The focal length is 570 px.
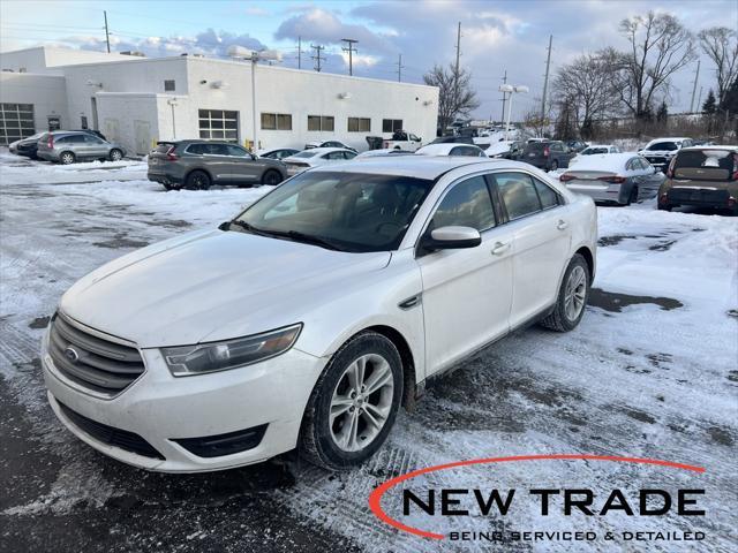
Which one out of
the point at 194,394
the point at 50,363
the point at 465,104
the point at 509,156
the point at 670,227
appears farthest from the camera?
the point at 465,104

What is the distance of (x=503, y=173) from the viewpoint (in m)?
4.48

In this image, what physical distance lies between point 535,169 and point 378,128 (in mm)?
40053

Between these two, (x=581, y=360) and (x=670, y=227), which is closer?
(x=581, y=360)

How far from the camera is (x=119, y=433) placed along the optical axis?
8.82ft

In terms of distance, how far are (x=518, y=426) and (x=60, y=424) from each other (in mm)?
2858

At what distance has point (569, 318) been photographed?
206 inches

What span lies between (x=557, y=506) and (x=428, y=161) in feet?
8.64

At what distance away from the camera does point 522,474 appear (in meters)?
3.11

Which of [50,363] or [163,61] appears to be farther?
[163,61]

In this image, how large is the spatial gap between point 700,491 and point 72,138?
1181 inches

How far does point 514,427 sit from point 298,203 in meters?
2.19

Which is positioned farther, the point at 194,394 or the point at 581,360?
the point at 581,360

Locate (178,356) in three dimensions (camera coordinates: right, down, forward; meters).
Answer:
(-0.86, 0.36, 2.58)

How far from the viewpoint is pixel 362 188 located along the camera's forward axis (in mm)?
4059

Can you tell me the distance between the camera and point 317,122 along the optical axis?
3909 cm

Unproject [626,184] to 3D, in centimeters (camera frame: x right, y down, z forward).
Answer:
(618, -220, 1371)

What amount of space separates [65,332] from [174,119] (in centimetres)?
3114

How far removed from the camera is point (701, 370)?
451 cm

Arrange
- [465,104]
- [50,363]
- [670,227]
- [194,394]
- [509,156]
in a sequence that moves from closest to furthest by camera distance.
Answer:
[194,394]
[50,363]
[670,227]
[509,156]
[465,104]

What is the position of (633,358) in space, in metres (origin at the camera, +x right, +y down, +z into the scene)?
(2.19, 0.68, 4.72)

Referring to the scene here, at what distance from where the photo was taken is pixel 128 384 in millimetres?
2613

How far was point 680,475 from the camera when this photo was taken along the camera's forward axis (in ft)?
10.3
